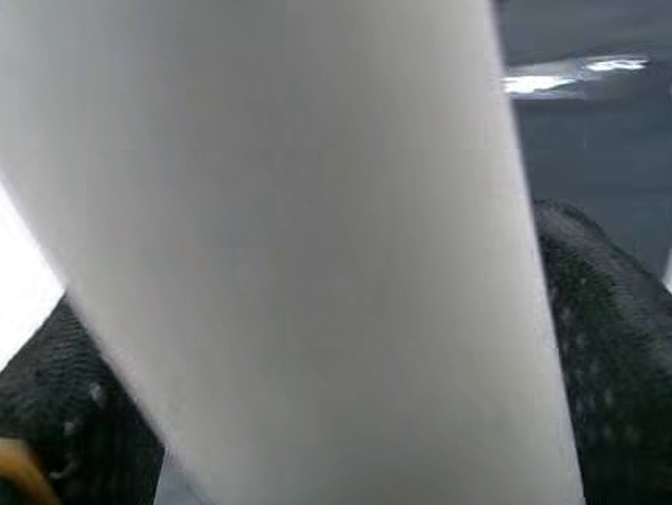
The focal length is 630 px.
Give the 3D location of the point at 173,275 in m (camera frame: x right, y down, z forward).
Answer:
(-0.015, 0.002, 0.055)

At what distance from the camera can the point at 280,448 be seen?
5.6 cm

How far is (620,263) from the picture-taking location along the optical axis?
7.0 cm

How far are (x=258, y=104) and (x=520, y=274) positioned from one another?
0.028 meters

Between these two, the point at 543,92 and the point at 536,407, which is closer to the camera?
the point at 536,407

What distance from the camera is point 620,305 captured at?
65 mm

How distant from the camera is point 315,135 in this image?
5.0 centimetres

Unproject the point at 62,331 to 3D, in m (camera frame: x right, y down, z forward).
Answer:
(-0.029, 0.008, 0.064)

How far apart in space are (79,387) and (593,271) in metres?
0.054

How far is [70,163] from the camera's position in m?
0.052

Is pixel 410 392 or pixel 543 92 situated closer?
pixel 410 392

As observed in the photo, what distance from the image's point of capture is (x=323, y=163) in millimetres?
52

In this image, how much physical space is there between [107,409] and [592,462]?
4.8 centimetres

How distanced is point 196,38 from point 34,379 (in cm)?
3.7

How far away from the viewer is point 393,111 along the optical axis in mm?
52

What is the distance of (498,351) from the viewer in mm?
57

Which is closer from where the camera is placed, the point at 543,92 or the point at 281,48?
the point at 281,48
